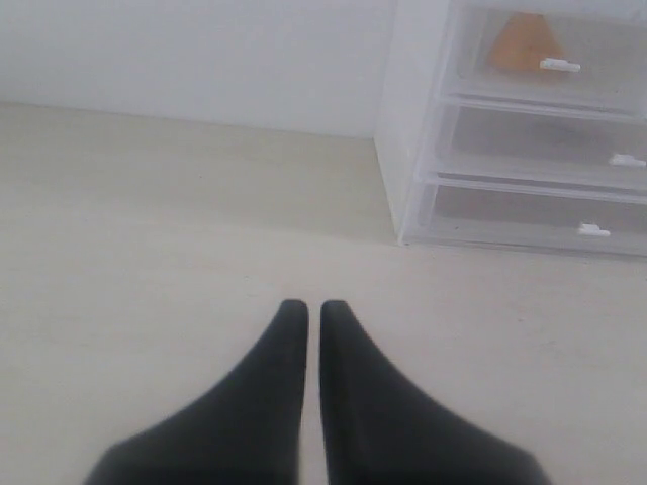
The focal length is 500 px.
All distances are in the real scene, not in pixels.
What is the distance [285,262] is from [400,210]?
126mm

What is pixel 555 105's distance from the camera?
1.402ft

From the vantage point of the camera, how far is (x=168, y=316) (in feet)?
1.278

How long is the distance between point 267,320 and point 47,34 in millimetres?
468

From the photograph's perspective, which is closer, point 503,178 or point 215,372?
point 215,372

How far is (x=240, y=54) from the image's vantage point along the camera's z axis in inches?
24.30

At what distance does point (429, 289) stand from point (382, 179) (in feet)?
0.621

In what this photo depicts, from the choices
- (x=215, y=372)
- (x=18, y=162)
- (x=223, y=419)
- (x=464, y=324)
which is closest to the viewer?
(x=223, y=419)

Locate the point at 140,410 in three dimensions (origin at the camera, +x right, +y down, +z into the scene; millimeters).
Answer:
(-116, 122, 321)

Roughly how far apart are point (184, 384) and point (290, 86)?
417mm

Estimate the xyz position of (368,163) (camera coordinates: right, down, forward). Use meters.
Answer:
(0.060, -0.073, 0.636)

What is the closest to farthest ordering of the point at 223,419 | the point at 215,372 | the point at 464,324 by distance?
the point at 223,419 < the point at 215,372 < the point at 464,324

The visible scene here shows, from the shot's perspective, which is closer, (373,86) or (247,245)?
(247,245)

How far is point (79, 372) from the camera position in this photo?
340 mm

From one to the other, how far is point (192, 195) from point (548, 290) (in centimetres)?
36.6

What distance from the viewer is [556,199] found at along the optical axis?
47.5 centimetres

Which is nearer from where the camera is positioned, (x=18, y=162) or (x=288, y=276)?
(x=288, y=276)

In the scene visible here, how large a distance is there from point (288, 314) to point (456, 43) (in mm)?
347

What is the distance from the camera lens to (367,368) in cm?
8.1

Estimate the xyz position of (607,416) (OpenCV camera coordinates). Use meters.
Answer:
(0.200, 0.138, 0.352)

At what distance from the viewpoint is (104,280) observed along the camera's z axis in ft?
1.359

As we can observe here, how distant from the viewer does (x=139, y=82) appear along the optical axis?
0.640 metres

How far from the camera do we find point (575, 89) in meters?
0.418
